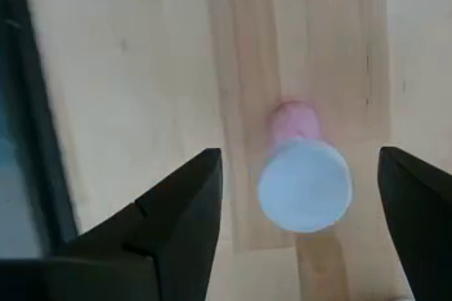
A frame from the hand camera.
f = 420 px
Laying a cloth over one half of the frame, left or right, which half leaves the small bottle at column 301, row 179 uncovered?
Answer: Left
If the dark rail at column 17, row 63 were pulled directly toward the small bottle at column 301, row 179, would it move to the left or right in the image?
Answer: Right
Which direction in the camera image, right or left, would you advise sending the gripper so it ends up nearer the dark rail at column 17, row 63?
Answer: Left
